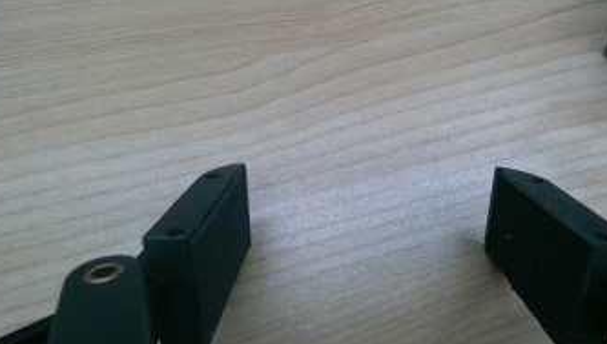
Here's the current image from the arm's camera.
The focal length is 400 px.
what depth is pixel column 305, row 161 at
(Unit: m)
0.122 m
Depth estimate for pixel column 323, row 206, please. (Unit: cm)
11.4 cm
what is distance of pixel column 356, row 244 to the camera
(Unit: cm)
10.9 cm
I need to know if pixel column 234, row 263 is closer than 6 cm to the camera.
No
